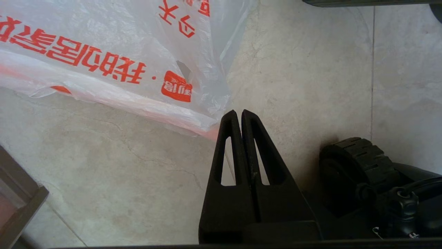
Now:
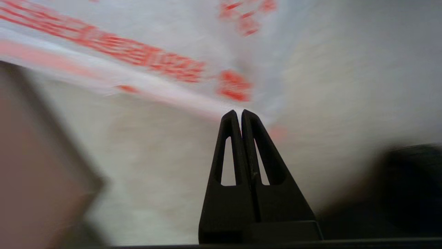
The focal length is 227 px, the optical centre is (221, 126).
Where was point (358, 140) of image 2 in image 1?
[297, 136]
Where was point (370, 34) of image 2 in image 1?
[303, 40]
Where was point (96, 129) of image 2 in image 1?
[33, 134]
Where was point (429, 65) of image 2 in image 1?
[351, 69]
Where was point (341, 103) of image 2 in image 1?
[281, 103]
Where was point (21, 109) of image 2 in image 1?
out of view
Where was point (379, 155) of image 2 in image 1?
[316, 149]
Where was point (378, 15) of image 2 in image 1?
[309, 24]
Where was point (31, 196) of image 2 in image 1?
out of view
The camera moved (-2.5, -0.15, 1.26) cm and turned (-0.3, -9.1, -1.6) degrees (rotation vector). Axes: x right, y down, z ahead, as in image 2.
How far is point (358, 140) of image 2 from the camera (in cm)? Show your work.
In image 1: (297, 136)
Lens distortion: small
Without the rotation = (297, 136) rotated by (0.3, 9.1, 1.6) degrees = (339, 138)
Disparity in x = 339 - 358 = -19 px
Pixels from centre = 339 - 221 = 118 px
Depth = (focal length * move right - pixels from centre * move ahead) / disparity = (227 * (-2.5) - 118 * 1.26) / (-19) = (-567.5 - 148.68) / (-19) = -716.18 / (-19) = 37.7 cm
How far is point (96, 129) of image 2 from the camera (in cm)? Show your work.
In image 1: (33, 134)
Lens distortion: small
Without the rotation = (33, 134) rotated by (0.3, 9.1, 1.6) degrees = (87, 128)
Disparity in x = 87 - 96 = -9 px, too small to triangulate
Estimated depth ~ 40.8 cm
